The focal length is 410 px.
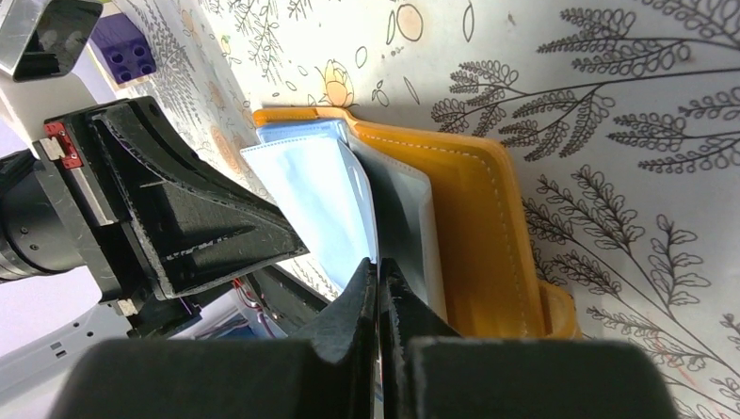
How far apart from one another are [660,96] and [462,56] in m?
0.043

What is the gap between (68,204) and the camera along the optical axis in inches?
7.30

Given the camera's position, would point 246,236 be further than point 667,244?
Yes

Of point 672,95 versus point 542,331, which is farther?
point 542,331

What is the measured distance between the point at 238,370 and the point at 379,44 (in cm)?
10.4

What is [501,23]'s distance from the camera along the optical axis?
3.33 inches

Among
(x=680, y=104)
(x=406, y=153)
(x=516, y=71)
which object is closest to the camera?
(x=680, y=104)

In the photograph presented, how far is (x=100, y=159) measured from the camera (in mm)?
187

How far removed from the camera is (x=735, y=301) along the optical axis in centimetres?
7.6

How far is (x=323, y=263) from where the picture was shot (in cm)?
21.1

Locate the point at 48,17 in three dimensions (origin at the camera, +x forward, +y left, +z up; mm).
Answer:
(170, 131, 78)

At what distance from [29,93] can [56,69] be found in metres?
0.021

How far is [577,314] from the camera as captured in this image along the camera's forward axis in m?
0.110

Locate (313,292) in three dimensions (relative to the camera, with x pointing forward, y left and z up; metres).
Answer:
(0.345, 0.047, -0.070)

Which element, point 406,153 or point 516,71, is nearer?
point 516,71

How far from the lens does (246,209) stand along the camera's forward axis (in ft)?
0.719

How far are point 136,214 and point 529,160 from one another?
18.3 cm

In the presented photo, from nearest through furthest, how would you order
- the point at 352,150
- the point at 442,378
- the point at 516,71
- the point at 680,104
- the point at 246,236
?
the point at 442,378, the point at 680,104, the point at 516,71, the point at 352,150, the point at 246,236

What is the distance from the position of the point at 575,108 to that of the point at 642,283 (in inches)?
1.70

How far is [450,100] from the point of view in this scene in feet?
0.351

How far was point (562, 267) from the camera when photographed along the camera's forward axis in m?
0.106

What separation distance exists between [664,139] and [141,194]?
212 millimetres

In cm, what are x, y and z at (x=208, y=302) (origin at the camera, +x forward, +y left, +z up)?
(55.4, 21.8, -12.6)
